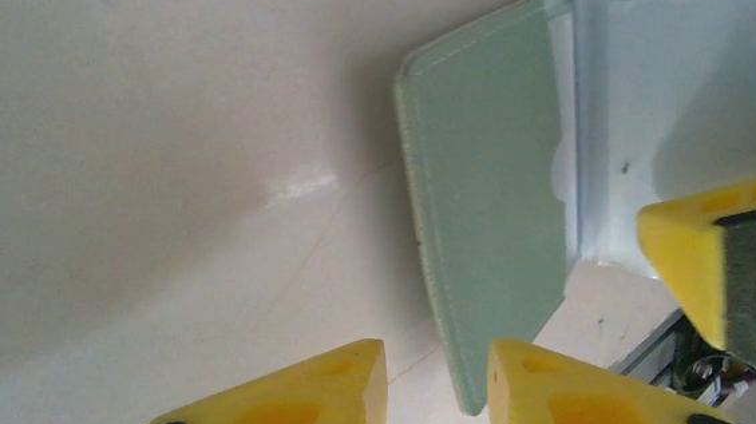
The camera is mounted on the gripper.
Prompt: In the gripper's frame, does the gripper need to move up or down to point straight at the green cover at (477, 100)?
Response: up

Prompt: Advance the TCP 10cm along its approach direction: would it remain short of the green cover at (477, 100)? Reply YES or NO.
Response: NO

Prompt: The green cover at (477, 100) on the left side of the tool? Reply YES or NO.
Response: NO

